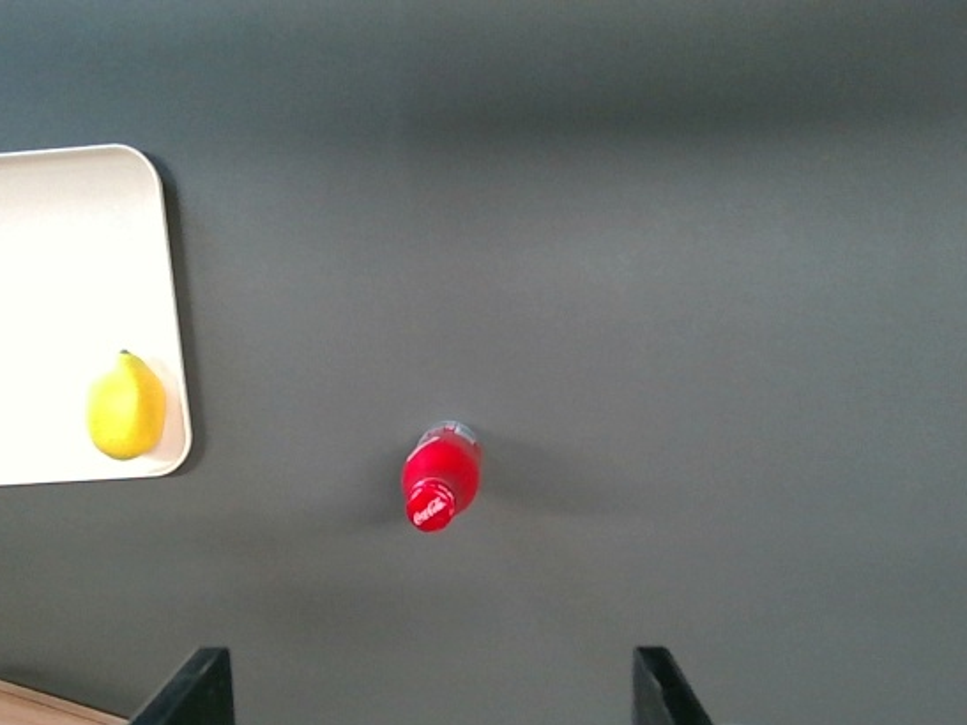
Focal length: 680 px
Q1. 9 cm: is the lemon wider than that? Format: JSON
A1. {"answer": false}

Q2. As seen in the photo, which lies farther from the camera: the lemon or the bottle? Format: JSON
A2. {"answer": "lemon"}

